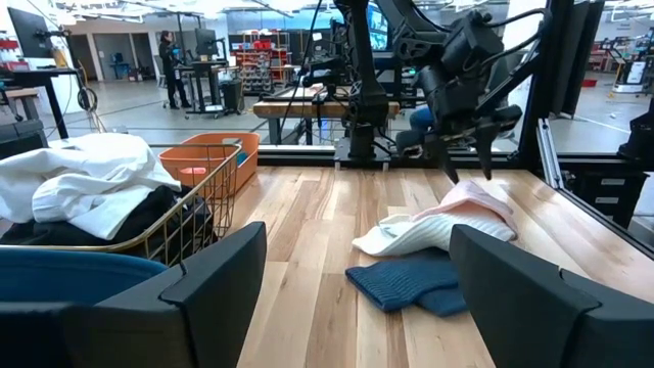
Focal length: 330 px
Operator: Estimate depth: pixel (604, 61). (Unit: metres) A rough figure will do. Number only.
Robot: 3.80
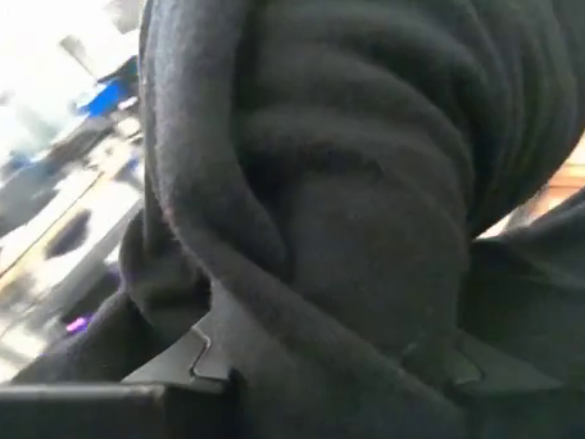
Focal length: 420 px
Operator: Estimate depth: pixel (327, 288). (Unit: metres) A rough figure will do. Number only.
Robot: 0.06
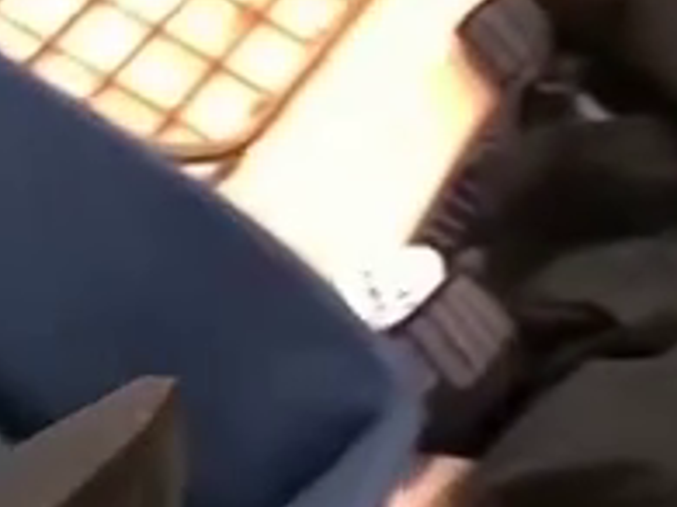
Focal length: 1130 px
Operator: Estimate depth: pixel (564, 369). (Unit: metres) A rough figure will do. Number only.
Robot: 0.35
